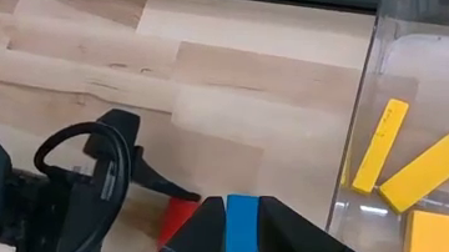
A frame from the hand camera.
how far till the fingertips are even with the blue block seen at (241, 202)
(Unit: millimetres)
Roughly 210 millimetres.
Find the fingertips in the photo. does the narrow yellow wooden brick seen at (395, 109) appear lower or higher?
The narrow yellow wooden brick seen at (395, 109) is higher in the photo.
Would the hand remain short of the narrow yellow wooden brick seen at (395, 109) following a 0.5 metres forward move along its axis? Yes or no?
No
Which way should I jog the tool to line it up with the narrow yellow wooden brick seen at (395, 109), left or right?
I'd say right.
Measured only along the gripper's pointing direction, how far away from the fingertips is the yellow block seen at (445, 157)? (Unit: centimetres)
Approximately 18.7 centimetres.
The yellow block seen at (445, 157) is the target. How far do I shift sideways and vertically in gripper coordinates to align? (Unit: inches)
The in-plane displacement from the gripper axis to the yellow block seen at (445, 157) amounts to 6.6 inches to the right and 2.3 inches down.
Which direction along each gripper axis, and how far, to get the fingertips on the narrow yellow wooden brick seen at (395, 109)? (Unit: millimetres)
You'd move 132 millimetres to the right, 26 millimetres down and 208 millimetres forward.
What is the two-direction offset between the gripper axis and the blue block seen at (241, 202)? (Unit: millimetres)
The in-plane displacement from the gripper axis to the blue block seen at (241, 202) amounts to 15 millimetres to the right and 109 millimetres down.
